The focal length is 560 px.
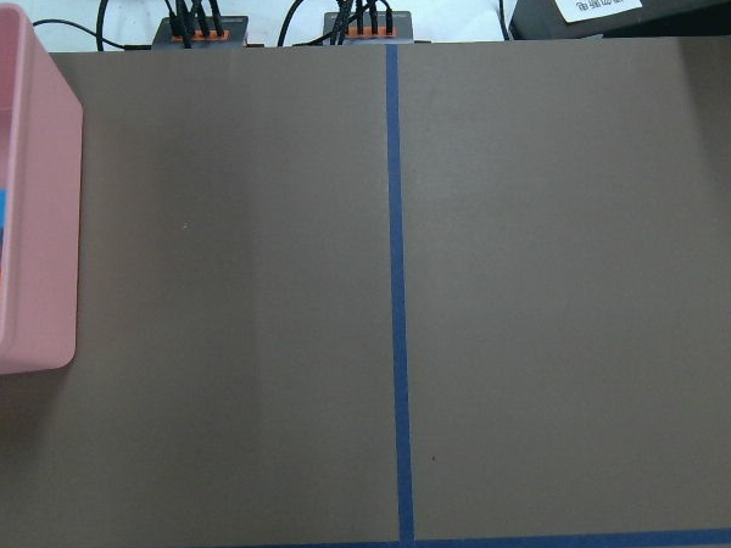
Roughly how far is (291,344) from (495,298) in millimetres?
156

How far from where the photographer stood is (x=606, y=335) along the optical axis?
415mm

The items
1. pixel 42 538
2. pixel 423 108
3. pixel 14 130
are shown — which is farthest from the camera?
pixel 423 108

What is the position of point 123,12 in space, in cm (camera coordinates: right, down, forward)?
(-27.0, -29.3, 63.3)

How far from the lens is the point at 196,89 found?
478 mm

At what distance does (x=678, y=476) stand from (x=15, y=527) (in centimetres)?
45.3

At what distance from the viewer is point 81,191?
1.472 feet

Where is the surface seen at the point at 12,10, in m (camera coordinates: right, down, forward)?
(-0.236, -0.176, 0.377)

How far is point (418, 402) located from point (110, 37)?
523mm

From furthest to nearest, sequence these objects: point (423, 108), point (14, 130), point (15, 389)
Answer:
point (423, 108) > point (15, 389) > point (14, 130)

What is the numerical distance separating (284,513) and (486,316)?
19.9 cm

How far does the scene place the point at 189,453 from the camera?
1.285 ft

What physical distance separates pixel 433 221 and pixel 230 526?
26.4 centimetres

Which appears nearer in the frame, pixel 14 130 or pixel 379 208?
pixel 14 130

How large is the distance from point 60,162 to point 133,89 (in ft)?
0.338

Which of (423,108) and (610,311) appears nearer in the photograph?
(610,311)

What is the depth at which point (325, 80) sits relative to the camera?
481 mm

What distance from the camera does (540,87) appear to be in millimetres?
478

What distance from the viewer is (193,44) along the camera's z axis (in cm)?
57.9

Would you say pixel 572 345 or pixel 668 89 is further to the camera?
pixel 668 89

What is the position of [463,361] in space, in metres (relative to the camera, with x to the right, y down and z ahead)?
(0.072, 0.064, 0.410)

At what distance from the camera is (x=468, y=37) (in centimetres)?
62.1

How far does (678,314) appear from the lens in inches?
16.51
